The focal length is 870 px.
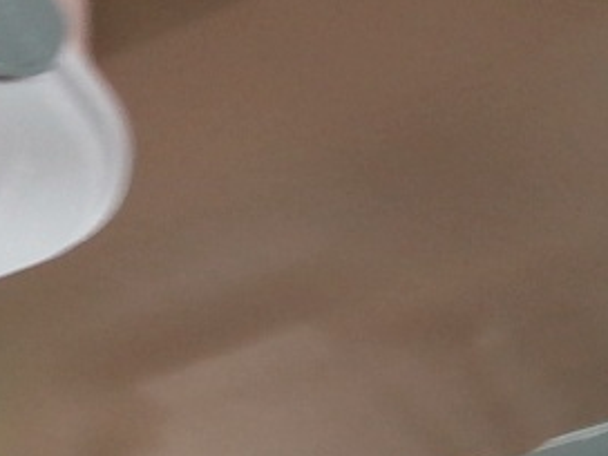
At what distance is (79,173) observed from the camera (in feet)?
0.975

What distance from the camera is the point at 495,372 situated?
0.739 m

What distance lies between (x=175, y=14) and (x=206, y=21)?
16 millimetres

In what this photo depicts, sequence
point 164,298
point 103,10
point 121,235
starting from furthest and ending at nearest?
point 164,298
point 121,235
point 103,10

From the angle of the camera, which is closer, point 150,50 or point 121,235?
point 150,50

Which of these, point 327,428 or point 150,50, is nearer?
point 150,50

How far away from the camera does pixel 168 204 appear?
546 mm

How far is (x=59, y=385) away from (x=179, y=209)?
0.776ft

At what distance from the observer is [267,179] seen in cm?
53.7

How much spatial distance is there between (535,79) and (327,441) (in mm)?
441

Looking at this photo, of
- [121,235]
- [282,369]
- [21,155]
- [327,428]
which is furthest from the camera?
[327,428]

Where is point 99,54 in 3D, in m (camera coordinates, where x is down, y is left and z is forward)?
(-0.092, 0.109, 0.454)

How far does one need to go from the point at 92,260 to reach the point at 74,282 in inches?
1.16

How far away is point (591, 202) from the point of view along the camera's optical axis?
22.85 inches

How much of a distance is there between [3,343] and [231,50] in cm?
32.3

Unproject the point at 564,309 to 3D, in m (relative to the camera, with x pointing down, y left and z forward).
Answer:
(0.063, -0.199, 0.674)

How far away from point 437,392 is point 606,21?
388mm

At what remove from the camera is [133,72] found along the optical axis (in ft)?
1.527

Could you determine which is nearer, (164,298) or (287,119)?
(287,119)

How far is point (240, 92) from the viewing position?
482mm

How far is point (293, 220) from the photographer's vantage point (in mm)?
567

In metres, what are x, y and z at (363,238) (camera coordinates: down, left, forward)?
(0.007, -0.039, 0.587)

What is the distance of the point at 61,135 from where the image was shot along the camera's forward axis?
28.4 cm
